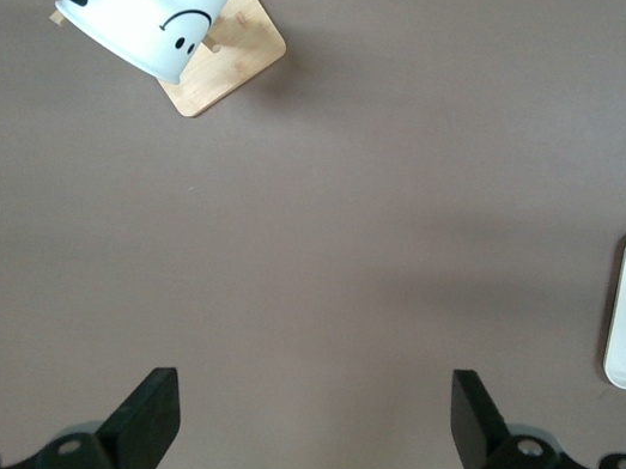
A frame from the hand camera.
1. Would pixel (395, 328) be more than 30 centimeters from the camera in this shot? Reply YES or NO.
YES
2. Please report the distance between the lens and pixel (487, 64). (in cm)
About 56.0 centimeters
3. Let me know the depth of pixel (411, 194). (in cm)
About 59.6 centimeters
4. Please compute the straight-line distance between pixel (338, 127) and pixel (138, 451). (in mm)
About 510 millimeters
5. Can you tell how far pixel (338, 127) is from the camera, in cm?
About 59.1 centimeters
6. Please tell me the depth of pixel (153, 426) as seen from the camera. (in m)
About 0.136 meters
